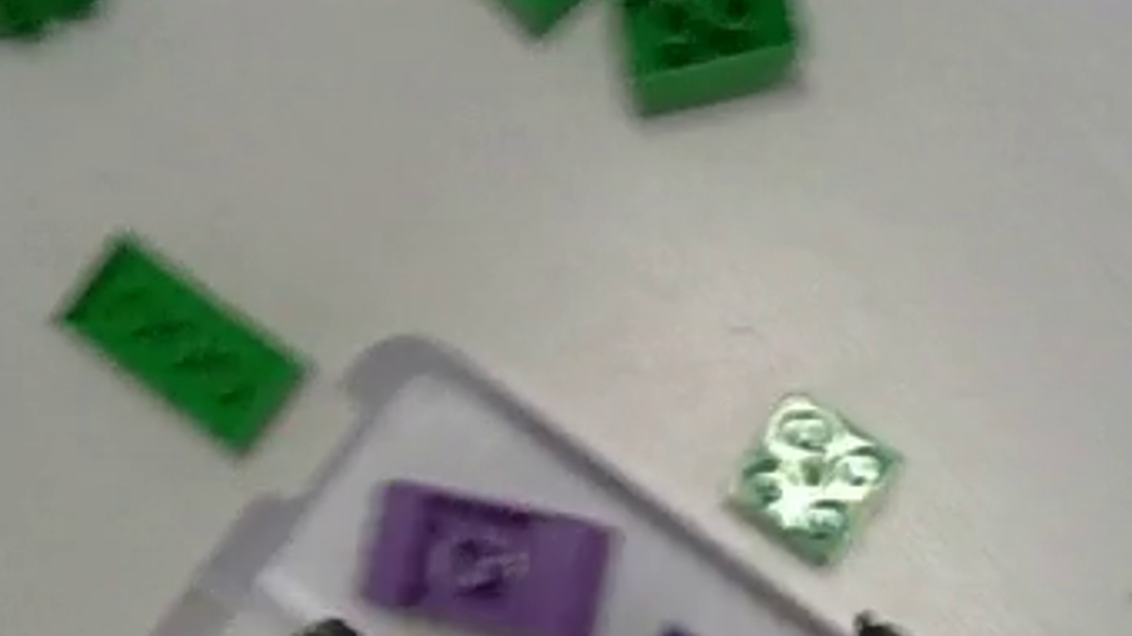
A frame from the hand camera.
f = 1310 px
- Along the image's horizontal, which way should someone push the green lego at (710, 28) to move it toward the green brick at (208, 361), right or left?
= left
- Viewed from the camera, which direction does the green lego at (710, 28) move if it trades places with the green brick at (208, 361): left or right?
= left
